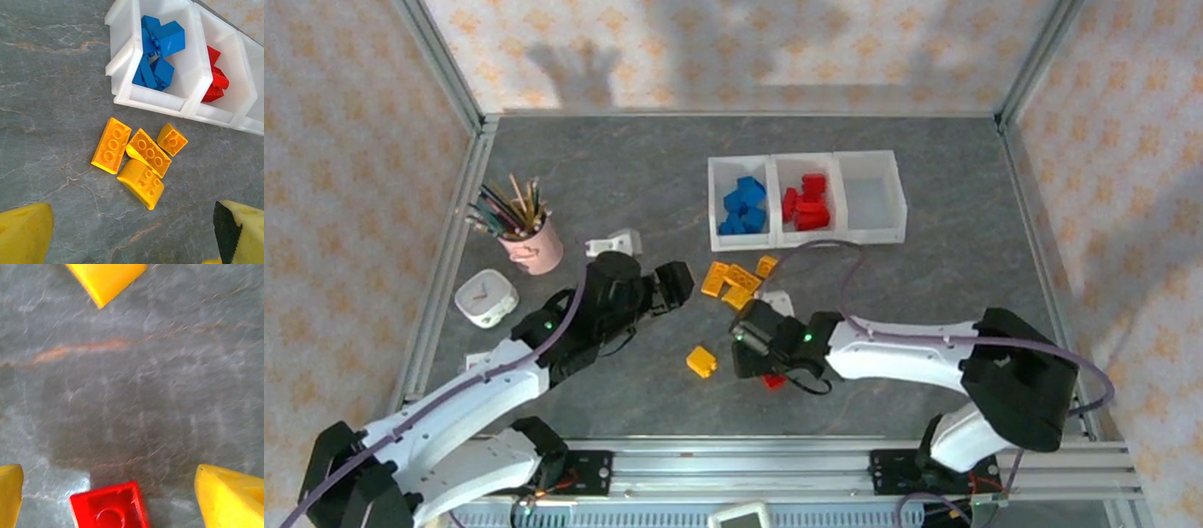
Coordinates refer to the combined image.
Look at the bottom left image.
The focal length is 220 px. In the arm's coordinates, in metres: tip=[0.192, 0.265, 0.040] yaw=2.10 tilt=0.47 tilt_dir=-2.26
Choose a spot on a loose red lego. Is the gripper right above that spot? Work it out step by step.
Loose red lego: pixel (110, 509)
Spot straight below the gripper: (117, 457)
Gap right in the image ≈ -0.001 m
Gap up in the image ≈ -0.019 m
Image right, in the arm's axes = (cos(yaw), sin(yaw)) = (cos(2.10), sin(2.10)) = (-0.505, 0.863)
Image up, in the arm's axes = (-sin(yaw), cos(yaw)) = (-0.863, -0.505)
Move = gap right × image right + gap up × image up = -0.001 × (-0.505, 0.863) + (-0.019) × (-0.863, -0.505) = (0.017, 0.009) m
Target = tip + move = (0.192, 0.265) + (0.017, 0.009) = (0.209, 0.274) m
Length of the move = √(0.017² + 0.009²) = 0.019 m
Lined up (within 0.02 m)? 0.019 < 0.02, so yes
